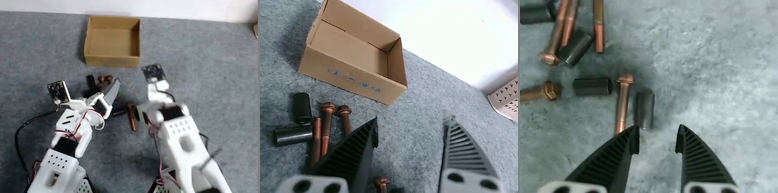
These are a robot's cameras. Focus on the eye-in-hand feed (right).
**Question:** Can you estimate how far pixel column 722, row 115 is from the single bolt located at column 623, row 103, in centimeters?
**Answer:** 10.0cm.

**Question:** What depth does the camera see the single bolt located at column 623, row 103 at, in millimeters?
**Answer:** 181mm.

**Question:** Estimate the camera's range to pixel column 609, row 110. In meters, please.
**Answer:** 0.188m.

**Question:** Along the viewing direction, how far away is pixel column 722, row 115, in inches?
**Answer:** 7.2in.

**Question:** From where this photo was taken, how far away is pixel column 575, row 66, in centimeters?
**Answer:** 19.2cm.

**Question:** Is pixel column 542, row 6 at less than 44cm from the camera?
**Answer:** Yes.

